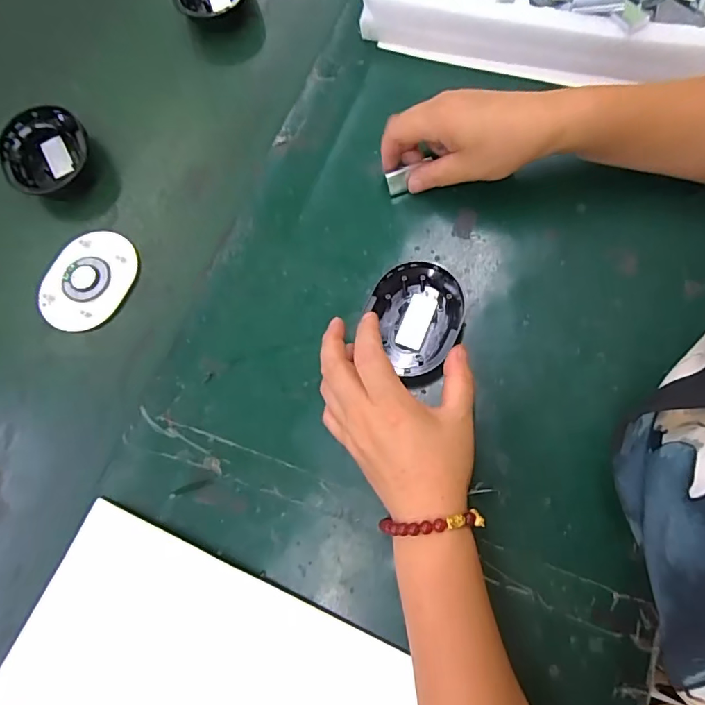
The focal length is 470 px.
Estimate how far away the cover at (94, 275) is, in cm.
39.6
